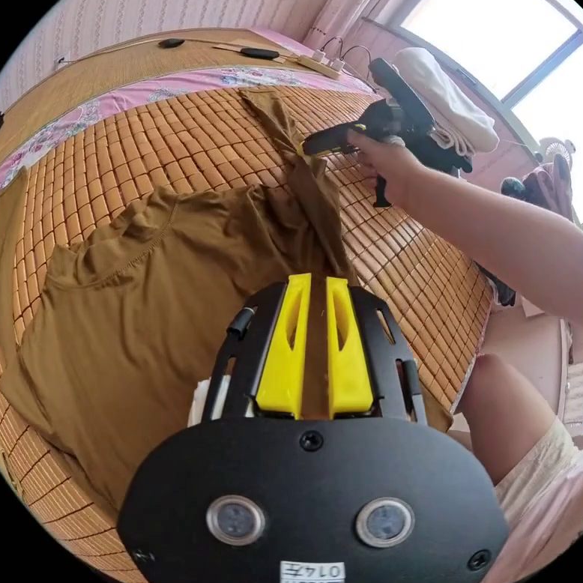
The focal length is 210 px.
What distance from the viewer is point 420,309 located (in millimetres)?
321

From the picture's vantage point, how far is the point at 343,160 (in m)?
0.385

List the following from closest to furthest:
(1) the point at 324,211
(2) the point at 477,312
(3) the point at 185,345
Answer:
(3) the point at 185,345, (1) the point at 324,211, (2) the point at 477,312

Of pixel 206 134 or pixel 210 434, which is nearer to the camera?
pixel 210 434

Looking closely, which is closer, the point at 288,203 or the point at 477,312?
the point at 288,203

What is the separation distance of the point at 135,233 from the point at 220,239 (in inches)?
4.42

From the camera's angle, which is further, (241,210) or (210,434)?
(241,210)

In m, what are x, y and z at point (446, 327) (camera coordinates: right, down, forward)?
(0.294, 0.074, 0.332)

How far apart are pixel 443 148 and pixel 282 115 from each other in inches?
14.56

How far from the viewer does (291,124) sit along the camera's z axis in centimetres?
37.8

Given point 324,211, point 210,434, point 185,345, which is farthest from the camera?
point 324,211

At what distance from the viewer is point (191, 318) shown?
0.220 metres

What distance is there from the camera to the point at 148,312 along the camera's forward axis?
8.15 inches

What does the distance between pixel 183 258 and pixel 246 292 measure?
8.7 cm

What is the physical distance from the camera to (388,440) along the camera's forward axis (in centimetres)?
4.5

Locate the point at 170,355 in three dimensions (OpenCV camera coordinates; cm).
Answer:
(-12.9, 6.8, 20.2)

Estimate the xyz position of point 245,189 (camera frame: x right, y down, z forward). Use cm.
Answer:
(-6.8, -14.1, 27.4)

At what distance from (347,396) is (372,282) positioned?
268 mm

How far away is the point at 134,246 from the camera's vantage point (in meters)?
0.217

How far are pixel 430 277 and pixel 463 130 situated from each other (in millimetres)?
334

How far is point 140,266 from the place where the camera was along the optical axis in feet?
0.707

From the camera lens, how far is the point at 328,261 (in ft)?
0.951

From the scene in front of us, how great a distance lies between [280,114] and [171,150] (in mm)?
260
